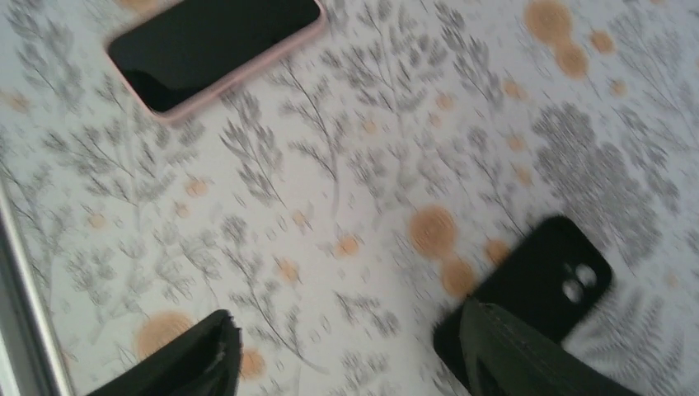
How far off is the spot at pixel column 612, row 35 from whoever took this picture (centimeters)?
The camera is 32.3 centimeters from the spot at pixel column 612, row 35.
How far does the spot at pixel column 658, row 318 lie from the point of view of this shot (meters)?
It's roughly 0.294 meters from the lens.
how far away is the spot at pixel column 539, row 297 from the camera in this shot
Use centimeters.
27.8 centimeters or so.
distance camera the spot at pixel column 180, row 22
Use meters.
That's 0.253 meters.
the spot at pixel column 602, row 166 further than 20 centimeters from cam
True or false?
True
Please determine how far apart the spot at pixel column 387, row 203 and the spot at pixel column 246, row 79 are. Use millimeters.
I get 142 millimeters.
